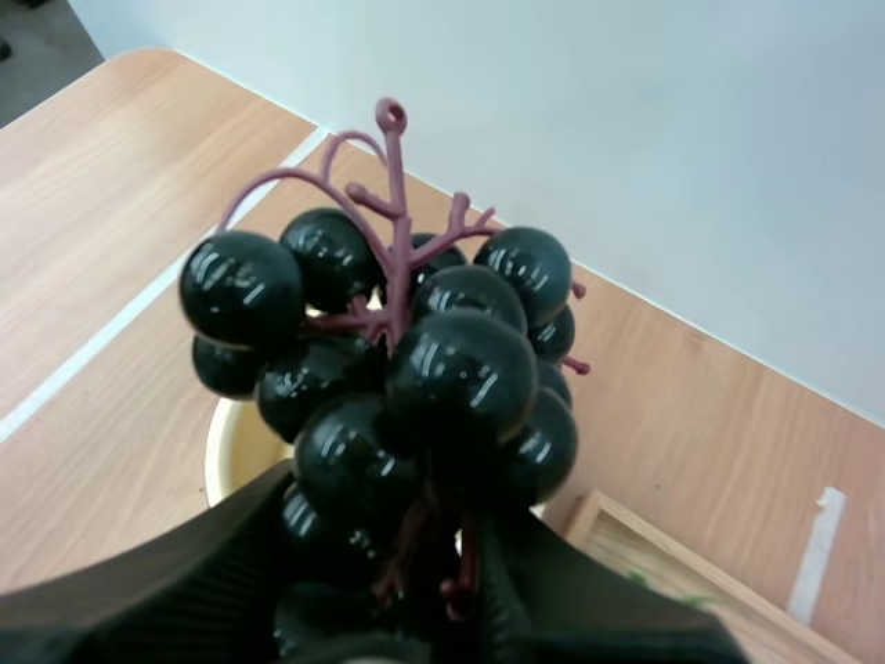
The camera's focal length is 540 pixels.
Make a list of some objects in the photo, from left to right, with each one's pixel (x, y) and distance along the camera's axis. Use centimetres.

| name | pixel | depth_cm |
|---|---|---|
| yellow bowl | [241, 447] | 26.5 |
| wooden tray | [602, 527] | 30.3 |

